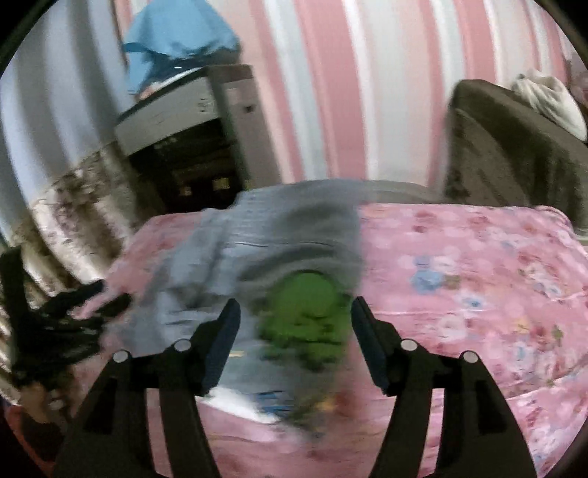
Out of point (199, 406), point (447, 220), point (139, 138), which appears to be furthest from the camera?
point (139, 138)

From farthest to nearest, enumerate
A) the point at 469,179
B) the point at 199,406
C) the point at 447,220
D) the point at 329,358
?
the point at 469,179
the point at 447,220
the point at 199,406
the point at 329,358

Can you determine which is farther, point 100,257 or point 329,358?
point 100,257

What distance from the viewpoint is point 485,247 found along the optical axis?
0.24 metres

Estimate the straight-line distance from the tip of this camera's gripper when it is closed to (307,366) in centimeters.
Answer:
5.6

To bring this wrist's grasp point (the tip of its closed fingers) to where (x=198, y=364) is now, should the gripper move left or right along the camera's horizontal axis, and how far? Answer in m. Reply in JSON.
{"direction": "left", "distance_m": 0.034}

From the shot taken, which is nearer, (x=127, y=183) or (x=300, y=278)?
(x=300, y=278)

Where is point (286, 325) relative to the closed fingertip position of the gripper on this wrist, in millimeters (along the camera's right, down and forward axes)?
(-7, 25, 29)

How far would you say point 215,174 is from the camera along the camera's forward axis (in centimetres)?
56.1

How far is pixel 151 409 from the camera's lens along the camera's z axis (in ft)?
0.55

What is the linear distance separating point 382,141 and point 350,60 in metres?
0.30

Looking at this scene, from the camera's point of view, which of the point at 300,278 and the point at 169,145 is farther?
the point at 169,145

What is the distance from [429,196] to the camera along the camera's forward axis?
2.293 feet

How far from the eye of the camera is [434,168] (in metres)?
0.71

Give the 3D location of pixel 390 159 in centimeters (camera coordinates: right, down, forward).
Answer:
(34.7, -29.7, 73.5)

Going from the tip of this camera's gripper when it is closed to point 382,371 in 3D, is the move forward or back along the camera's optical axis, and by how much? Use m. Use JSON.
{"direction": "back", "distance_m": 0.064}

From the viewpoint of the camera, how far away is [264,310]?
0.549 ft

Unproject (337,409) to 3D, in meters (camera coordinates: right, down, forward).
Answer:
(0.037, 0.145, 0.154)

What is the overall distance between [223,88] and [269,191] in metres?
0.34

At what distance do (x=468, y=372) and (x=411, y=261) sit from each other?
0.752 feet

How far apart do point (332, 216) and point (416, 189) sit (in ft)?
2.19

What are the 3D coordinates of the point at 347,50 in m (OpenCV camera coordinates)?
(0.160, -0.582, 0.493)

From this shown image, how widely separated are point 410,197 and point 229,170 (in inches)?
23.55

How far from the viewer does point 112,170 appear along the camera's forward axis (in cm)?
54.4

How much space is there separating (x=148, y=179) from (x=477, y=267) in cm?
79.6

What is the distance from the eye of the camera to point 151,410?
167mm

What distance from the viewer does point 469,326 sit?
0.17m
